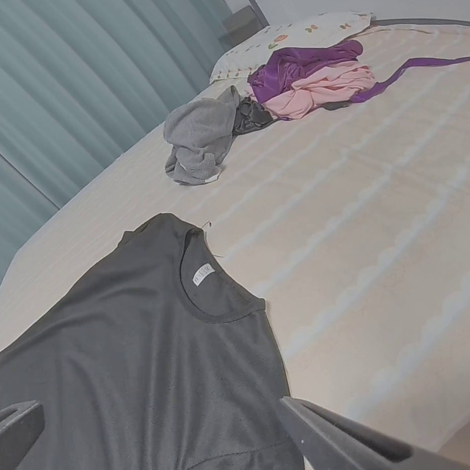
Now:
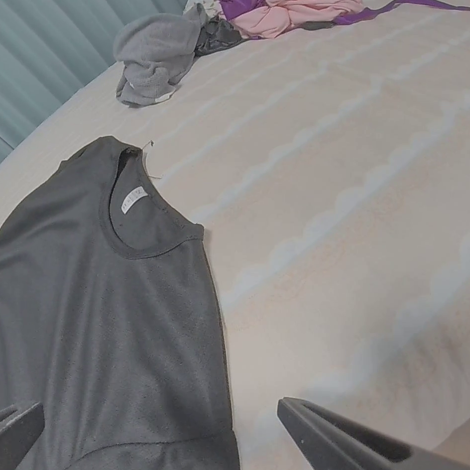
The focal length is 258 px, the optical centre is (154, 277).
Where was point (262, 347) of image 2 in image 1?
[313, 383]
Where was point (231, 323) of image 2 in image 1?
[290, 368]
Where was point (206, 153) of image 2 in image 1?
[258, 236]
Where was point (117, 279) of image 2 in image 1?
[199, 338]
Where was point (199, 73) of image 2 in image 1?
[239, 154]
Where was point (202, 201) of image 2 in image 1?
[260, 278]
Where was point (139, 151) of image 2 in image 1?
[200, 231]
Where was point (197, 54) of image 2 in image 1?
[234, 134]
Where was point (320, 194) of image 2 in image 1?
[346, 273]
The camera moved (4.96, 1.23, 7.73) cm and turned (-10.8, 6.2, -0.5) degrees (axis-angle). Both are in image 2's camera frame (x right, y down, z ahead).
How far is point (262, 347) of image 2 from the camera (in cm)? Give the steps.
In image 1: (313, 383)
Lens distortion: too large to triangulate
Estimated depth ≈ 13.2 cm
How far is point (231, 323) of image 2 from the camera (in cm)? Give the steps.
In image 1: (290, 368)
Lens distortion: too large to triangulate
Estimated depth ≈ 14.9 cm
